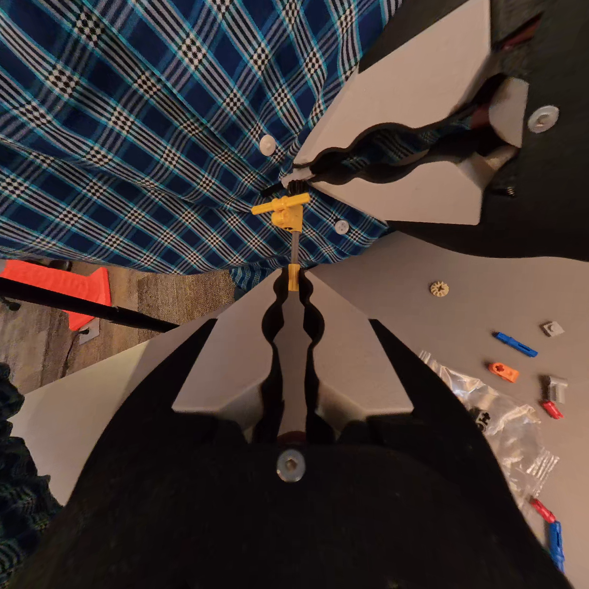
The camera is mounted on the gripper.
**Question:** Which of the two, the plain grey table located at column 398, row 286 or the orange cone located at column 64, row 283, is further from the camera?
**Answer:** orange cone

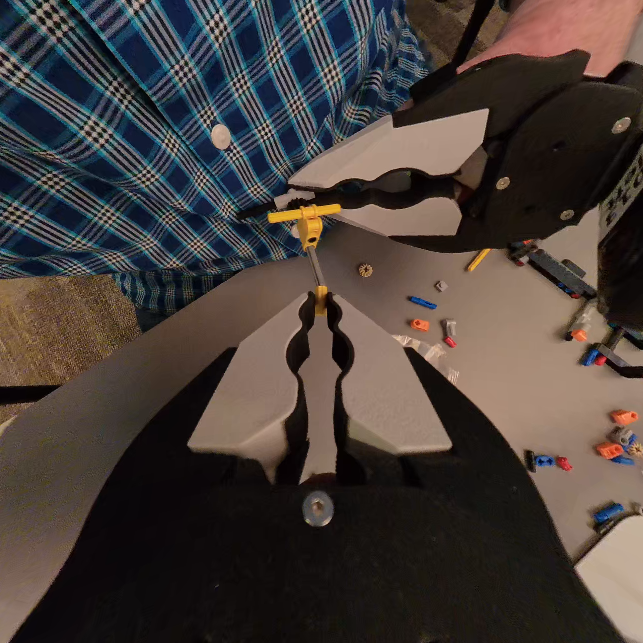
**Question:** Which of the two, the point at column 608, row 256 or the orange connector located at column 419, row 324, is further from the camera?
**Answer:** orange connector located at column 419, row 324

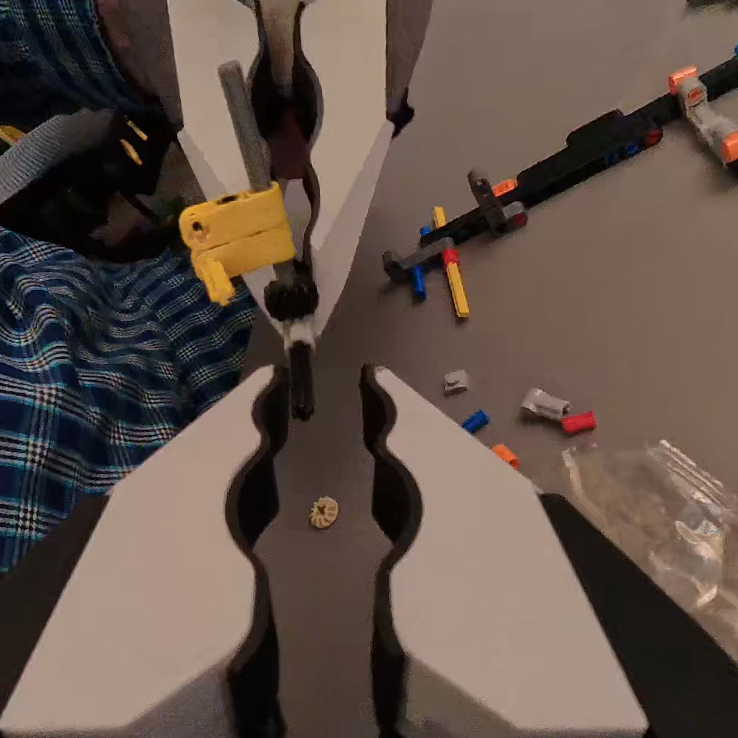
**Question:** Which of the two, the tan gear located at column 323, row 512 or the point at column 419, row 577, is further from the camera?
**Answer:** tan gear located at column 323, row 512

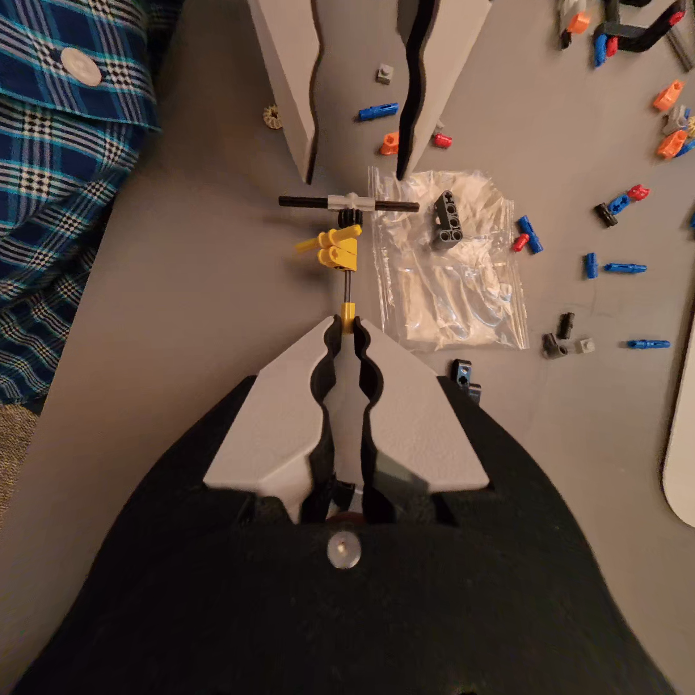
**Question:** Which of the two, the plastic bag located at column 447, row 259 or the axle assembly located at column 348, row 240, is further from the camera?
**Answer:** plastic bag

